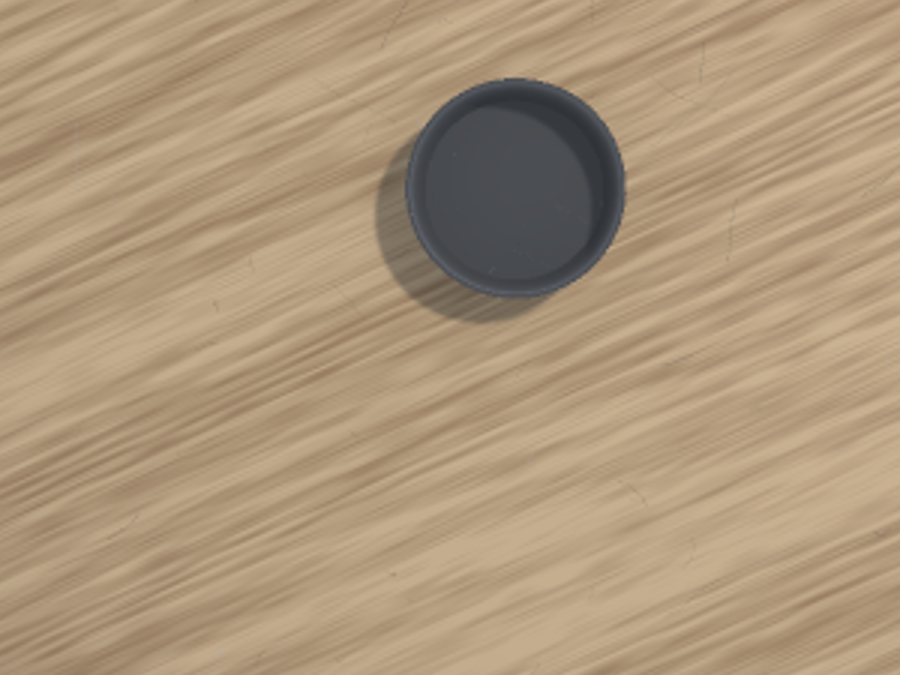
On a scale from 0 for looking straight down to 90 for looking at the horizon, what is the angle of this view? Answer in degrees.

4

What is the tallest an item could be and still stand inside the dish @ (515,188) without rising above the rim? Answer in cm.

1.5

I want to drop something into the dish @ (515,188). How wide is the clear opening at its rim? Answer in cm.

5.4

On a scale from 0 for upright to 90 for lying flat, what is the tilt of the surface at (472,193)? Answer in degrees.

90

